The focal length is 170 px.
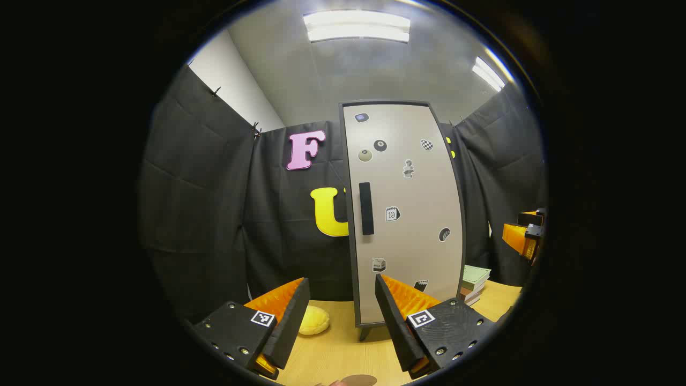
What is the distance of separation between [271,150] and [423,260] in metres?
1.300

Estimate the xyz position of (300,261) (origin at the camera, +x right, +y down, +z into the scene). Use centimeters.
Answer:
(-24.3, 44.4, 91.8)

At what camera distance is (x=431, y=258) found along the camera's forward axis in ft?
1.399

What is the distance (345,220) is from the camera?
940 mm

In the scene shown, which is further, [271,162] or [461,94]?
[461,94]

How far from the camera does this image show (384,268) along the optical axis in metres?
0.435

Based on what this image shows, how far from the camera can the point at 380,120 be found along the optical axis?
527 mm

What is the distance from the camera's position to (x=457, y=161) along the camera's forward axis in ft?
3.353

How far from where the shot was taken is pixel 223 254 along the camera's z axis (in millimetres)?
821

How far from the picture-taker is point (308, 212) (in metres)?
1.002

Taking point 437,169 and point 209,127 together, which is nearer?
point 437,169

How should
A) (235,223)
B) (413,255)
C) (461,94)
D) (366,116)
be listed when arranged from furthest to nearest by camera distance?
(461,94), (235,223), (366,116), (413,255)

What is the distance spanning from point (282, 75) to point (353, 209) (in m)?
2.900

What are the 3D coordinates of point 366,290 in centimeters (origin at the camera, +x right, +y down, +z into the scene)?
(7.3, 31.8, 42.7)

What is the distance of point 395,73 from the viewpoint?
1884 mm

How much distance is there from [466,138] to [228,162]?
1.814m

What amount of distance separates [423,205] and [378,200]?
14.1cm
